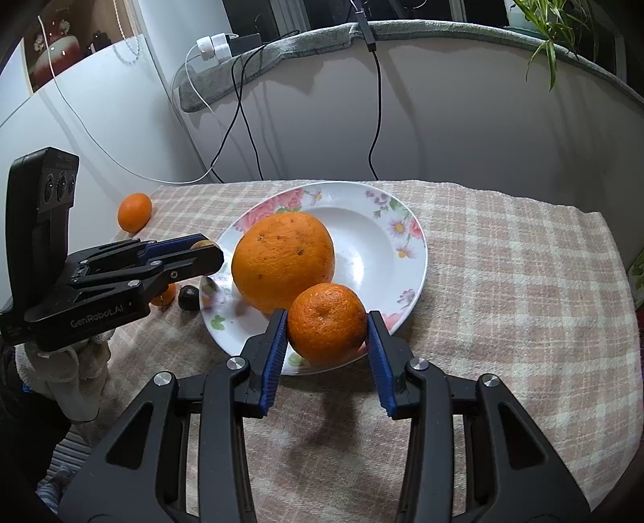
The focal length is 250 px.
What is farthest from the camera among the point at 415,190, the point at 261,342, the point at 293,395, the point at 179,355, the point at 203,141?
the point at 203,141

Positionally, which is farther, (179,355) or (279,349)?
(179,355)

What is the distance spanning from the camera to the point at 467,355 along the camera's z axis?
0.132 m

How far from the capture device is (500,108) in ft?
0.813

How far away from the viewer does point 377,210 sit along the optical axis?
0.205 meters

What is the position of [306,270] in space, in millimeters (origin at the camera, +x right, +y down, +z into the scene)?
(-11, 9, 146)

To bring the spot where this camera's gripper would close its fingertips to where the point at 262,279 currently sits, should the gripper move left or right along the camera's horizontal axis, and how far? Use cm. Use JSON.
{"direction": "left", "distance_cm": 3.8}

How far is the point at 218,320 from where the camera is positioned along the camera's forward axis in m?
0.161

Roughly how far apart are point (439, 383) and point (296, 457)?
0.357 ft

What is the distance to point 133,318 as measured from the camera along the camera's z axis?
9.1 cm

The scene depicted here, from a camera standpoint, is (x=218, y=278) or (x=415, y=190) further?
(x=415, y=190)

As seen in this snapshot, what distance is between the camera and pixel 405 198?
9.62 inches

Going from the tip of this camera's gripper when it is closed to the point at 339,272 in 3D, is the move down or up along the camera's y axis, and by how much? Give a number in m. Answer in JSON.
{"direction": "up", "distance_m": 0.022}

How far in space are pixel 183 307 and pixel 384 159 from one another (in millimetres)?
382

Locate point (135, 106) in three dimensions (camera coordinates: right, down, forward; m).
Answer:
(-0.421, -0.328, 0.354)

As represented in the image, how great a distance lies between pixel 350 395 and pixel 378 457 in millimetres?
45

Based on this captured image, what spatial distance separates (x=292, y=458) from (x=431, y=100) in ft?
1.424

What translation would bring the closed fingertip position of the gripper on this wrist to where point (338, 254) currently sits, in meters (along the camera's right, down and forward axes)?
(0.010, -0.036, 0.077)

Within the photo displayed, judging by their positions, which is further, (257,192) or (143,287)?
(257,192)

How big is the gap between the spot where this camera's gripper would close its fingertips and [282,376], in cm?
5.9

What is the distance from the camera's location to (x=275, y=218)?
163mm

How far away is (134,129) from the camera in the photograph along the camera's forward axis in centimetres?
37.3

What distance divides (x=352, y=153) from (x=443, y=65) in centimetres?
22.8

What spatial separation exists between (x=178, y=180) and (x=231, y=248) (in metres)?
0.462

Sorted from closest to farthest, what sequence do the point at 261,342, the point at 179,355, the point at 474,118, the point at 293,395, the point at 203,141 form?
1. the point at 261,342
2. the point at 293,395
3. the point at 179,355
4. the point at 474,118
5. the point at 203,141

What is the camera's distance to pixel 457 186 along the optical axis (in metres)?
0.242

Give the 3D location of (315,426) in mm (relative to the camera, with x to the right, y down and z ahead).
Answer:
(-6, 105, 124)
